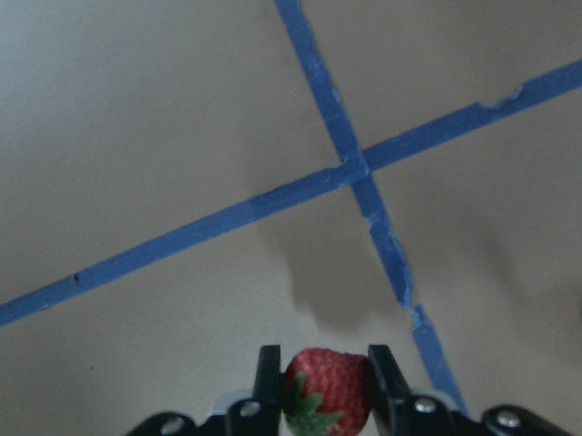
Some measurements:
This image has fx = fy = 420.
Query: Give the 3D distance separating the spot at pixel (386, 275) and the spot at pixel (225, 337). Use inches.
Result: 3.0 inches
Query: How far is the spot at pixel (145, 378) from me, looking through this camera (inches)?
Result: 7.7 inches
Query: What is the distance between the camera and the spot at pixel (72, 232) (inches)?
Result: 7.6 inches
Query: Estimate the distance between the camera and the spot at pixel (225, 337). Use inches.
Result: 7.4 inches
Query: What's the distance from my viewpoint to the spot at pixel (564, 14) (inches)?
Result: 6.2 inches
